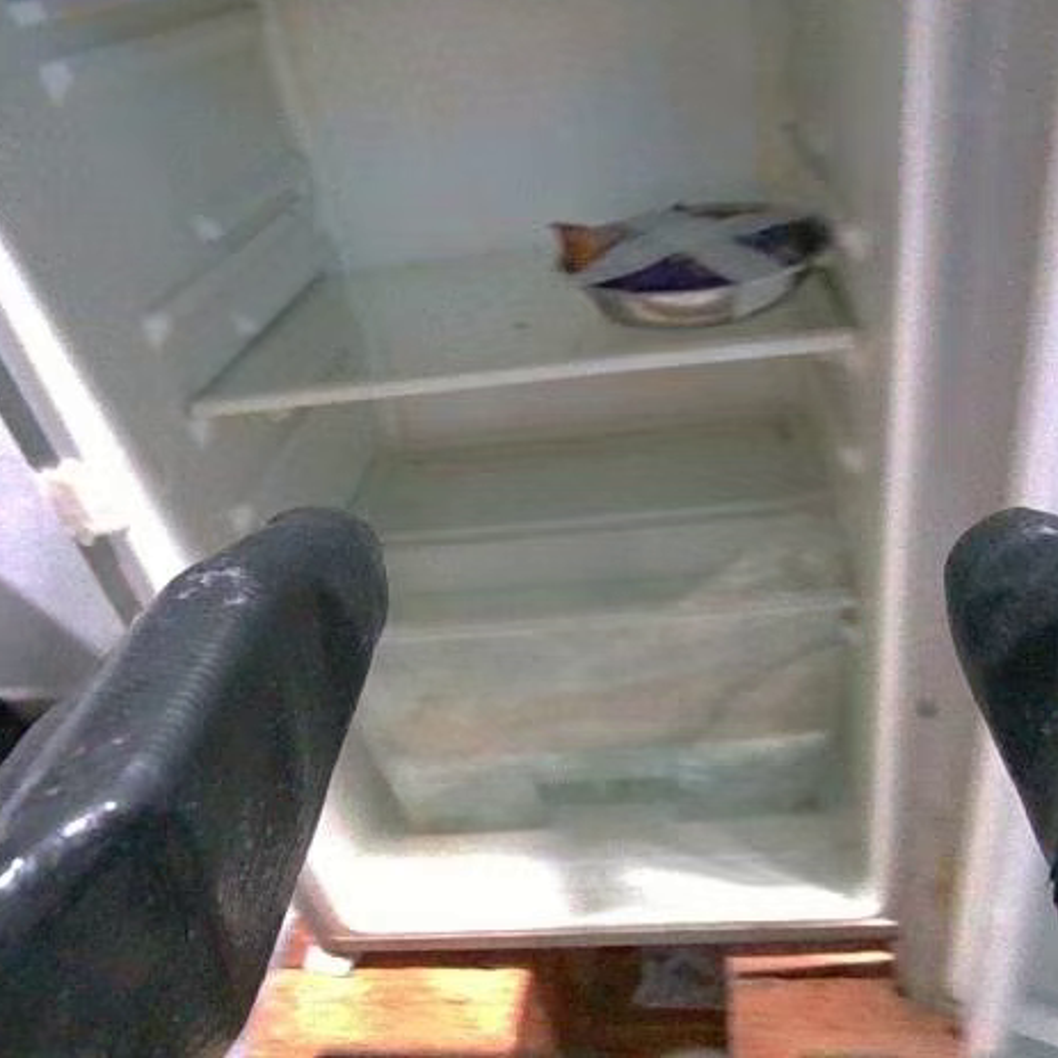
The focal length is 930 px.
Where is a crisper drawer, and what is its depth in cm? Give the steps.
Location: (688, 714)
Edges: (362, 732), (841, 701)
Size in the image = sqrt((841 - 362)^2 + (732 - 701)^2) = 480 px
Real size ≈ 34.6 cm
Depth = focal length * real size / size in the image = 930 * 34.6 / 480 = 67.0 cm
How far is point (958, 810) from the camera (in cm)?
48.5
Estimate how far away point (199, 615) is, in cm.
7.0
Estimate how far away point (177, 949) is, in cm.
6.2
